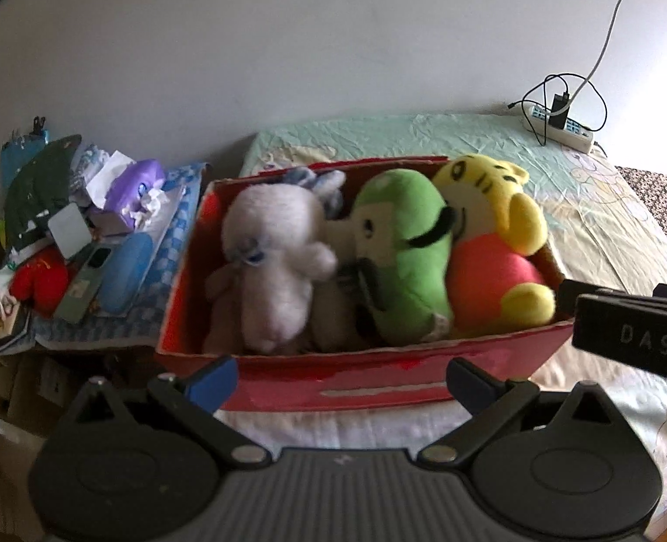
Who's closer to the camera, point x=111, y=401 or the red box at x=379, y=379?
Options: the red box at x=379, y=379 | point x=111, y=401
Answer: point x=111, y=401
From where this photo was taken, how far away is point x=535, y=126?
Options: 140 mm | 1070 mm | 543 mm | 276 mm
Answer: 543 mm
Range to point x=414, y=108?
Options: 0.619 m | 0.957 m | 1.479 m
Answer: 0.619 m
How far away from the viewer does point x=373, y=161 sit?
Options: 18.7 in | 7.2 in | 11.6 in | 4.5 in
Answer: 11.6 in
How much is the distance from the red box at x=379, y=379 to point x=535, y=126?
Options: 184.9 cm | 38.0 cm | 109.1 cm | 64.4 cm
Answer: 64.4 cm
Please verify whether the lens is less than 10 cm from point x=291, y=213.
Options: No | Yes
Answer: No
